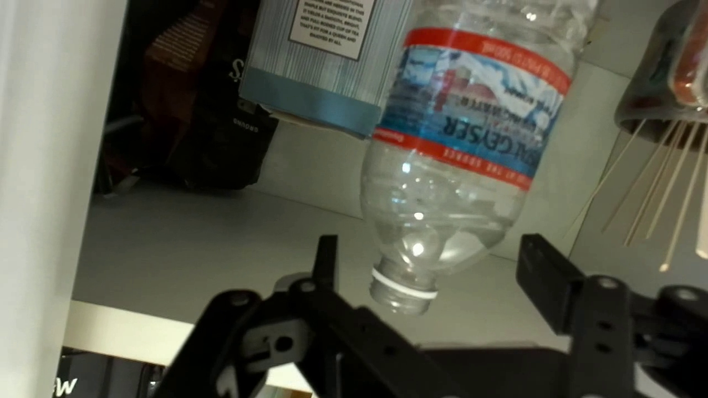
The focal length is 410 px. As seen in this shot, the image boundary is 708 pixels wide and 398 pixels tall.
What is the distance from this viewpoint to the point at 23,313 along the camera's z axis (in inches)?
4.14

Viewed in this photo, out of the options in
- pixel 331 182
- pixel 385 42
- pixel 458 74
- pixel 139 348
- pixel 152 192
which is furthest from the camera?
pixel 331 182

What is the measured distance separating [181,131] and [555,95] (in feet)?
0.839

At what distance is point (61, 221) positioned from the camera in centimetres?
10.4

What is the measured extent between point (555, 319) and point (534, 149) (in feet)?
0.187

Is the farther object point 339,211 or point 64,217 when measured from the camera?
point 339,211

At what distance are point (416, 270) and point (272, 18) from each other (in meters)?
0.155

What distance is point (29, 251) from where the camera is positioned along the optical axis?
100 millimetres

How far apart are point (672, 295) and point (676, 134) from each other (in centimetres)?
16.7

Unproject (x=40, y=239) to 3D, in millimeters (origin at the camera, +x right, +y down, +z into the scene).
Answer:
(-77, 10, 101)

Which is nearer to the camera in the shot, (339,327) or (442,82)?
(339,327)

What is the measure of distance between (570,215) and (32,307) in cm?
43.7

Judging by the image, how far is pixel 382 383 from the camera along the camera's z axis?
0.254 feet

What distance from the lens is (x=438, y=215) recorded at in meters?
0.140

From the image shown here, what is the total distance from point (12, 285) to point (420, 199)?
11.6 centimetres

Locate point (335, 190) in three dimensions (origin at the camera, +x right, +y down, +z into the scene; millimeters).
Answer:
(-17, -8, 389)

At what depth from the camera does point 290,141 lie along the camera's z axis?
0.374 metres

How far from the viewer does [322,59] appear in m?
0.218

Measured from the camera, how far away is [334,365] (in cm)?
9.9

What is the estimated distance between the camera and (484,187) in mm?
134

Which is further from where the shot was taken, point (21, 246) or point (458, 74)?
point (458, 74)

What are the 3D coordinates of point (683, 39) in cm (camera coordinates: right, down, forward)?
(14.0, -6.8, 17.2)

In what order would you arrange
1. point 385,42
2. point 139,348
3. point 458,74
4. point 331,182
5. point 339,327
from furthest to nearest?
1. point 331,182
2. point 385,42
3. point 139,348
4. point 458,74
5. point 339,327
